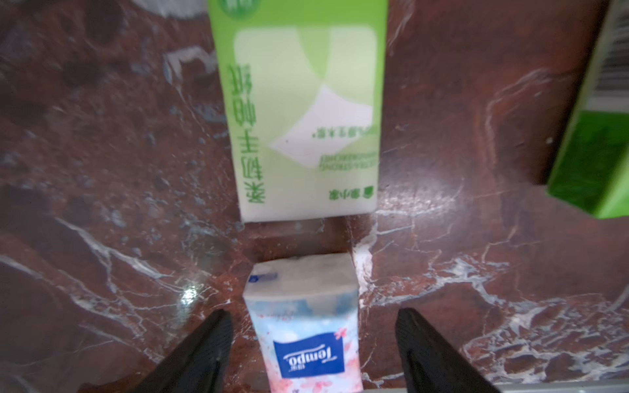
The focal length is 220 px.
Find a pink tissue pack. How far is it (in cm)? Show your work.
Pixel: (303, 326)
Edges: (253, 327), (357, 322)
Size in the image = sqrt((357 - 253)^2 + (327 - 322)^2) = 104 px
Physical size ≈ 5.1 cm
Depth = focal length * physical size / size in the image = 220 * 5.1 / 104 = 10.8 cm
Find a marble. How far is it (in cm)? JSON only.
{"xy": [102, 171], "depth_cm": 10.1}
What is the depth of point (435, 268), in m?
0.127
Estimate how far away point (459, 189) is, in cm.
10.9
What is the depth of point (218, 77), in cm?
8.8
